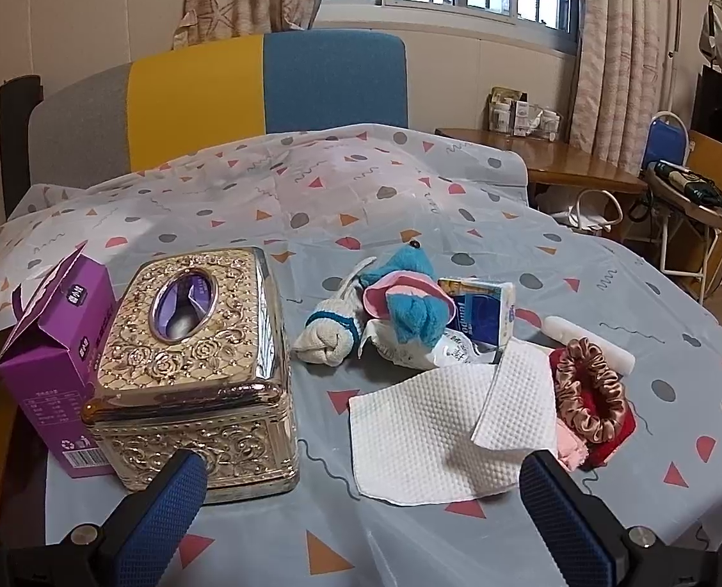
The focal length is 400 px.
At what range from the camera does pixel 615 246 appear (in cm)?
57.2

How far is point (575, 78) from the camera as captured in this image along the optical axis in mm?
1174

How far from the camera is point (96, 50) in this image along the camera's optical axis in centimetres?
88.6

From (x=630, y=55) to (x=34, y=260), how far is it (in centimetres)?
178.7

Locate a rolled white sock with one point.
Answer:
(330, 335)

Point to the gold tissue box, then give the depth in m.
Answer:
(192, 363), 0.189 m

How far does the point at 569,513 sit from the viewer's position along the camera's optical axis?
7.0cm

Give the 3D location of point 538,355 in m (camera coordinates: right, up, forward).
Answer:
(0.131, -0.043, 0.266)

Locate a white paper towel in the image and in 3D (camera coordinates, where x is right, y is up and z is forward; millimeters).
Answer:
(436, 434), at (53, -97, 258)

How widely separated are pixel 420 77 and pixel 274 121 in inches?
23.10

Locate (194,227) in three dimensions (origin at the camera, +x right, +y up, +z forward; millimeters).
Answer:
(-280, 117, 619)

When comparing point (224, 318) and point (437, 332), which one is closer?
point (224, 318)

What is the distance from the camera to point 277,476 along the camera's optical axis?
216 millimetres

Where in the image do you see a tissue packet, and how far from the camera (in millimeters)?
(481, 312), 329 millimeters

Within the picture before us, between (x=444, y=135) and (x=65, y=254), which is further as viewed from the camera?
(x=444, y=135)

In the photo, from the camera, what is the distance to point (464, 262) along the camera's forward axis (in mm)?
492

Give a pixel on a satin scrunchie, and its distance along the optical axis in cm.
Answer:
(589,395), 24.1 cm

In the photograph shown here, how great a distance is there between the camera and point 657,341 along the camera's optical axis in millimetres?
359

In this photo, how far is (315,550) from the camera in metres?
0.19

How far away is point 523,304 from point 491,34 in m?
1.25

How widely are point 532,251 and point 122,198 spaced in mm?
787

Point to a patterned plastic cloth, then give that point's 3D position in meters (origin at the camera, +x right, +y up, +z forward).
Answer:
[372, 581], at (0.006, -0.160, 0.177)
